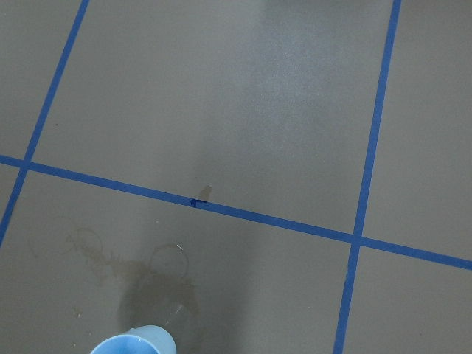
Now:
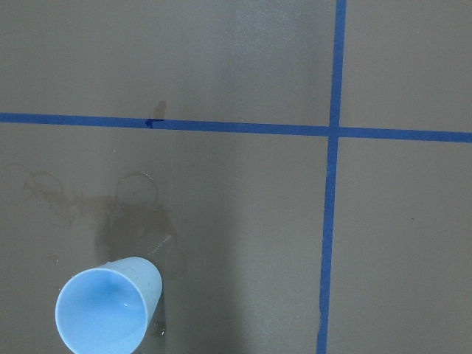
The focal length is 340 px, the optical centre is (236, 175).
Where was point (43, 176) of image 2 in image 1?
[88, 233]
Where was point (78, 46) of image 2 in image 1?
[146, 127]
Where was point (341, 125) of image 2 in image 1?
[363, 235]
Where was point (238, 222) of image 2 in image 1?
[258, 309]
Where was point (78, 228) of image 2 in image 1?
[107, 288]
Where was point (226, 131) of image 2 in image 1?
[260, 222]
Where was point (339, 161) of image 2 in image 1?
[358, 267]
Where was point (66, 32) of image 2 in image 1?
[138, 113]
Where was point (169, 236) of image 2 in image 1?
[191, 311]
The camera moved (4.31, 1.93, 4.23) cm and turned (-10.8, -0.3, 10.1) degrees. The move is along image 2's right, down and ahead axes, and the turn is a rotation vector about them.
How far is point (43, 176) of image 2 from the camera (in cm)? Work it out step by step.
Match in image 1: (88, 233)
Lens distortion: small
Without the rotation = (88, 233) rotated by (10.8, 0.3, -10.1) degrees = (100, 193)
Parallax in x = 100 - 43 = 57 px
Pixels from centre = 100 - 236 = -136 px
Depth = (focal length * move right - pixels from centre * move ahead) / parallax = (340 * 4.31 - (-136) * 4.23) / 57 = (1465.4 - (-575.28)) / 57 = 2040.68 / 57 = 35.8 cm
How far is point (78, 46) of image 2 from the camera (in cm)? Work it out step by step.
Match in image 1: (146, 127)
Lens distortion: small
Without the rotation = (146, 127) rotated by (10.8, 0.3, -10.1) degrees = (131, 77)
Parallax in x = 131 - 78 = 53 px
Pixels from centre = 131 - 236 = -105 px
Depth = (focal length * move right - pixels from centre * move ahead) / parallax = (340 * 4.31 - (-105) * 4.23) / 53 = (1465.4 - (-444.15)) / 53 = 1909.55 / 53 = 36.0 cm
